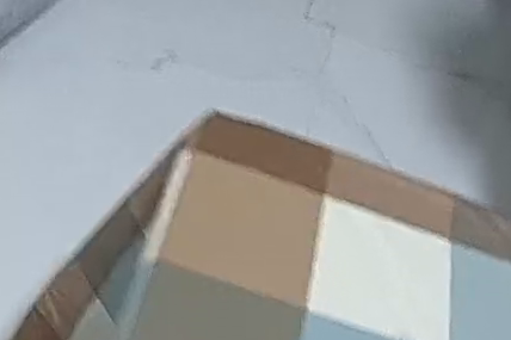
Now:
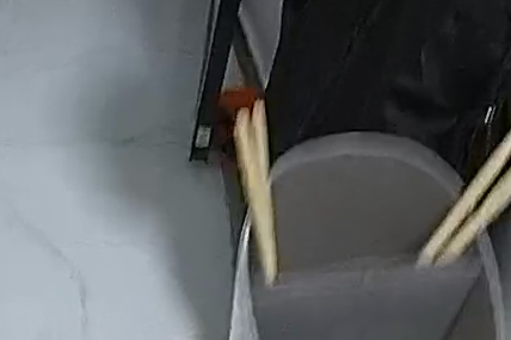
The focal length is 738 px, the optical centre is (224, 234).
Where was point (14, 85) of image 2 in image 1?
out of view
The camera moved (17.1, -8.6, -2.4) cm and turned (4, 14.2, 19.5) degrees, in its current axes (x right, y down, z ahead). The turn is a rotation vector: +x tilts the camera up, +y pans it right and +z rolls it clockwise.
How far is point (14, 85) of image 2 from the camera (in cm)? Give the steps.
Match in image 1: out of view, so can't triangulate
Depth ≈ 130.9 cm
